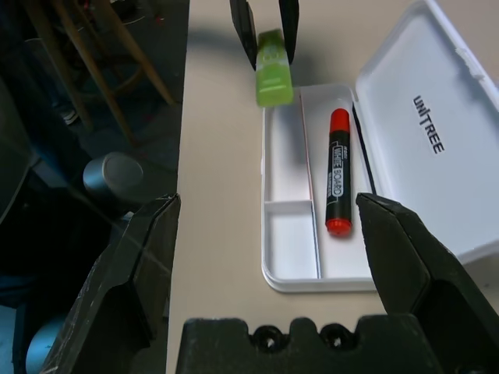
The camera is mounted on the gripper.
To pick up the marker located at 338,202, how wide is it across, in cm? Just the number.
1.6

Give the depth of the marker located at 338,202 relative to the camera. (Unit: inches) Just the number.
8.4

